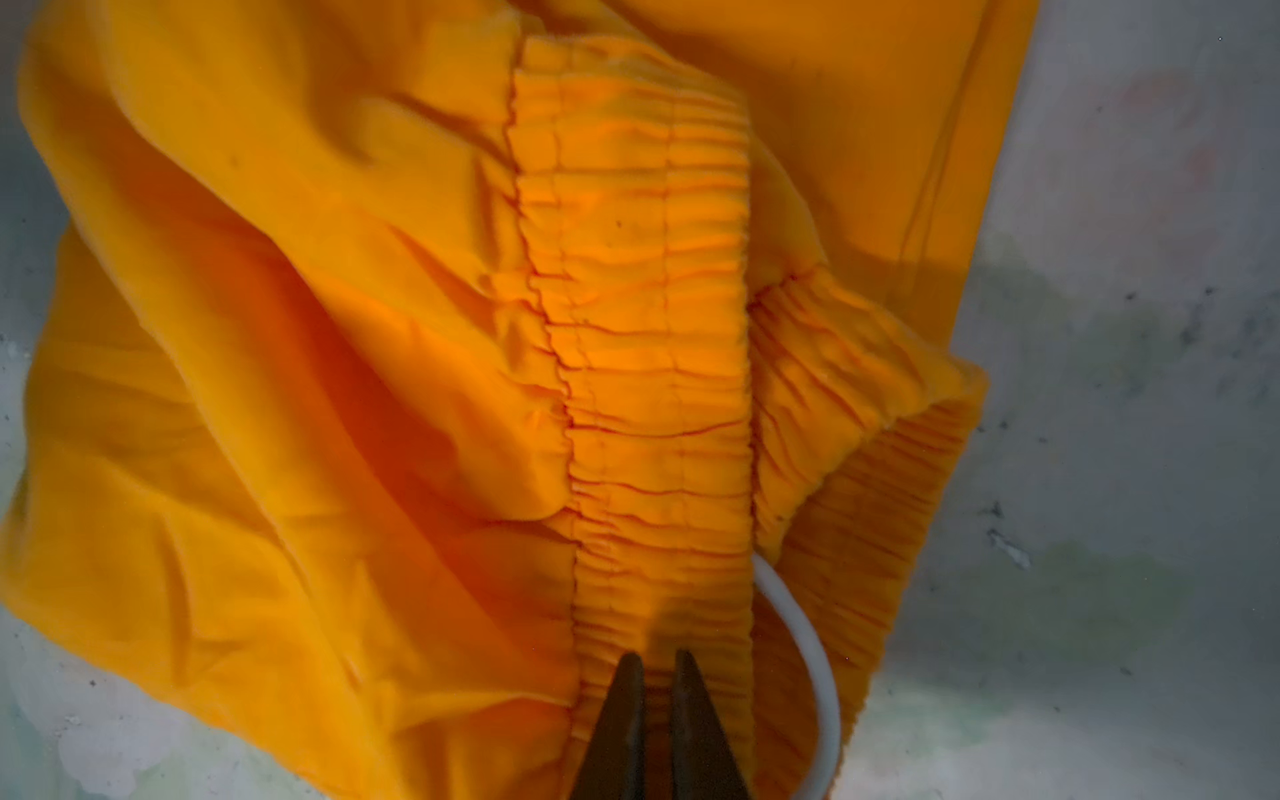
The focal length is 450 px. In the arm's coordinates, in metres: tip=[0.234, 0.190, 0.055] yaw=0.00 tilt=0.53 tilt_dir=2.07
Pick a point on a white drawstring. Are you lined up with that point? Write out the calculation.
White drawstring: at (805, 638)
Spot straight below the gripper: (679, 594)
Error right in the picture ≈ 0.032 m
Error up in the picture ≈ 0.007 m (as if seen from straight overhead; perspective puts the point's pixel below the landing spot)
Picture right, in the arm's axes = (cos(yaw), sin(yaw)) = (cos(0.00), sin(0.00)) = (1.000, 0.000)
Picture up, in the arm's axes = (-sin(yaw), cos(yaw)) = (0.000, 1.000)
Move = error right × picture right + error up × picture up = 0.032 × (1.000, 0.000) + 0.007 × (0.000, 1.000) = (0.032, 0.007) m
New position = tip + move = (0.234, 0.190) + (0.032, 0.007) = (0.266, 0.197) m
Length of the move = √(0.032² + 0.007²) = 0.033 m
Lined up (within 0.02 m)? 0.033 ≥ 0.02, so no
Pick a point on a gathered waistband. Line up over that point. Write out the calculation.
Gathered waistband: at (638, 331)
Spot straight below the gripper: (679, 594)
Error right in the picture ≈ 0.002 m
Error up in the picture ≈ 0.064 m
Picture right, in the arm's axes = (cos(yaw), sin(yaw)) = (cos(0.00), sin(0.00)) = (1.000, 0.000)
Picture up, in the arm's axes = (-sin(yaw), cos(yaw)) = (0.000, 1.000)
Move = error right × picture right + error up × picture up = 0.002 × (1.000, 0.000) + 0.064 × (0.000, 1.000) = (0.002, 0.064) m
New position = tip + move = (0.234, 0.190) + (0.002, 0.064) = (0.236, 0.254) m
Length of the move = √(0.002² + 0.064²) = 0.064 m
Lined up before moving (within 0.02 m)? 0.064 ≥ 0.02, so no
